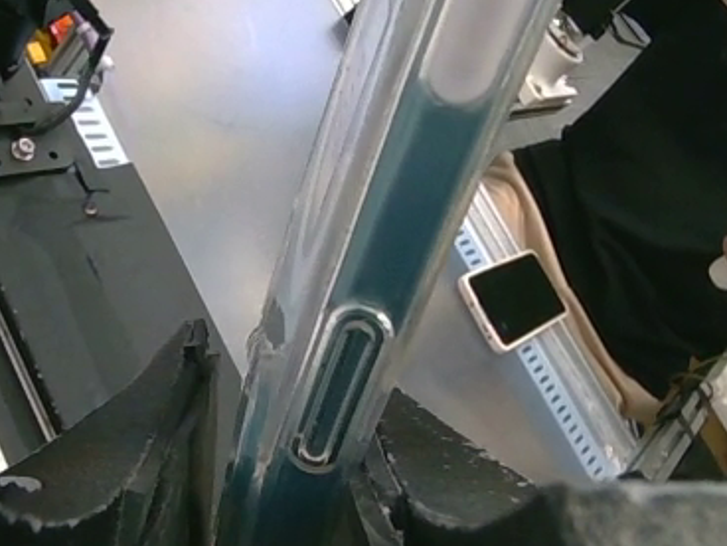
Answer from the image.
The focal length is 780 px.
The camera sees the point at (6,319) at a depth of 38.8cm.
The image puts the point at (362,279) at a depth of 7.6cm.
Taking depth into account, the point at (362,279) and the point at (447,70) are 2.1cm apart.
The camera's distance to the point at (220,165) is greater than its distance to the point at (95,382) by 14.4cm.
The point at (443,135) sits 7.0cm from the camera.
